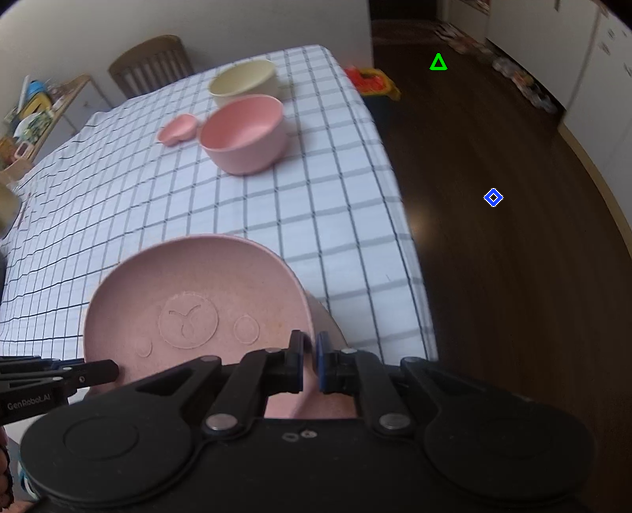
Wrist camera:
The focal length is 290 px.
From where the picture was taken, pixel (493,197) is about 1101 mm away.
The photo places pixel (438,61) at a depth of 1637 mm.
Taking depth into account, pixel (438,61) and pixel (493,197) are 1350 mm apart.
